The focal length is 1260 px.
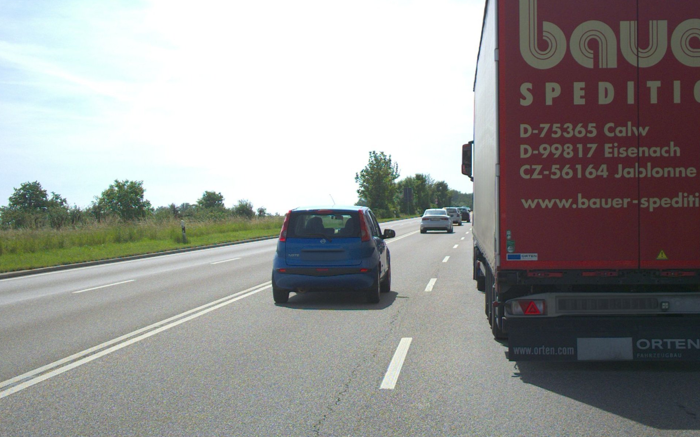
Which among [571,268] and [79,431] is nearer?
[79,431]

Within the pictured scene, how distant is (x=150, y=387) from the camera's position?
10709 mm

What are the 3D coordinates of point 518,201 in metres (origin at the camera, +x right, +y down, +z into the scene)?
(1.46, -0.14, 10.91)

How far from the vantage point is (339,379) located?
36.7 feet

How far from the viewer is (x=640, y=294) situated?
13037mm

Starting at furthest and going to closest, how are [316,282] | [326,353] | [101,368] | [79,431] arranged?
[316,282] > [326,353] > [101,368] > [79,431]

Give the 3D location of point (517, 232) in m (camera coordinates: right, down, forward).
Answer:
(1.46, 0.12, 10.93)

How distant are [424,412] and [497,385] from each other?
166 cm

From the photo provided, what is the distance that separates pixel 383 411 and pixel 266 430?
117cm

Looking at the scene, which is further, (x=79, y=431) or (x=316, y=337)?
(x=316, y=337)

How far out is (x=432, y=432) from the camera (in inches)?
337

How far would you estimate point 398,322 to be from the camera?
54.7ft

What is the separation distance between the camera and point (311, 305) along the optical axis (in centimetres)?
1937

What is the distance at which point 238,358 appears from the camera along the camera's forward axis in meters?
12.8

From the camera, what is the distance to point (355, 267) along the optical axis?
1826cm

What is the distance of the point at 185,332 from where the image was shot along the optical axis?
1536 centimetres

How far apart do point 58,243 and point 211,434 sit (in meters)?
30.6

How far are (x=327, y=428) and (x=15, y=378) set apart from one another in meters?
3.93

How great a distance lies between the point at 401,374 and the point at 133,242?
33552 mm

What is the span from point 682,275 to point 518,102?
205 centimetres

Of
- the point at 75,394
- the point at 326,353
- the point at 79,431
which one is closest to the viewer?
the point at 79,431

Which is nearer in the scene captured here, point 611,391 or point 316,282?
point 611,391

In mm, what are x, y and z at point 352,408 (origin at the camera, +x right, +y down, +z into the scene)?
(18, 1443, 9627)
